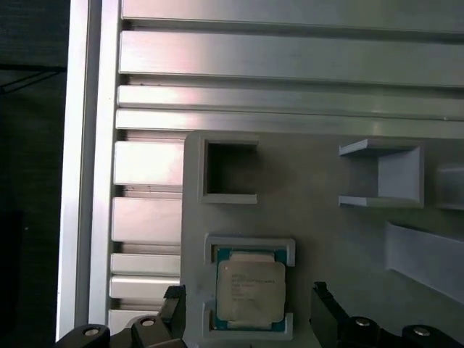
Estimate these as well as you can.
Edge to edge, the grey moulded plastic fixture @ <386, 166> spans 1.9 in.
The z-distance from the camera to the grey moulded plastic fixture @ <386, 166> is 7.5 in.
